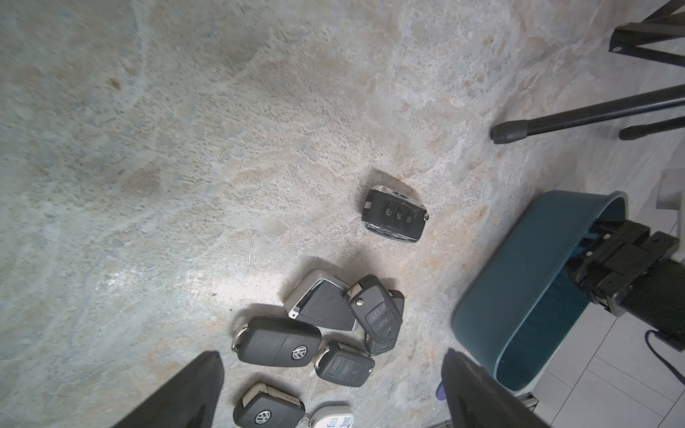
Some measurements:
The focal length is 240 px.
Query: What's the move from fingertips to the lone key at (395, 214), per gripper axis?
a. 2 inches to the left / 0 inches up / 4 inches forward
b. 2 inches to the right / 0 inches up / 4 inches forward
Result: b.
